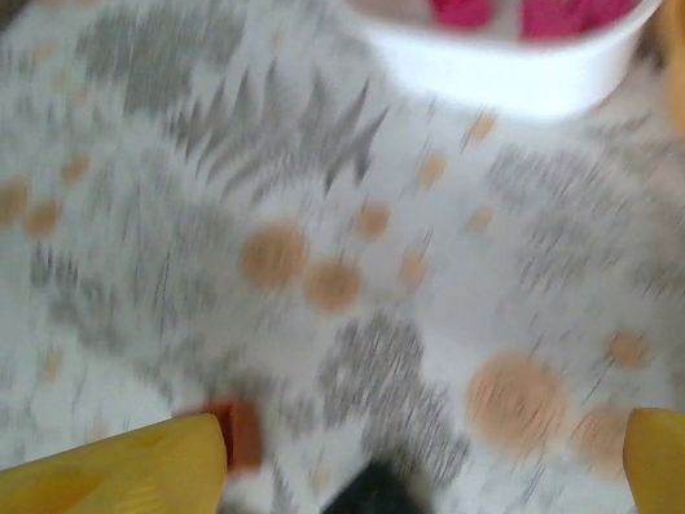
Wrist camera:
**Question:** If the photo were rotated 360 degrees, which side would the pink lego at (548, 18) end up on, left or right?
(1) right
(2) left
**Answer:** (1) right

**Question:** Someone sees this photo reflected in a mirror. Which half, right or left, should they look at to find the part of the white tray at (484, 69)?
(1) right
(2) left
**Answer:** (2) left

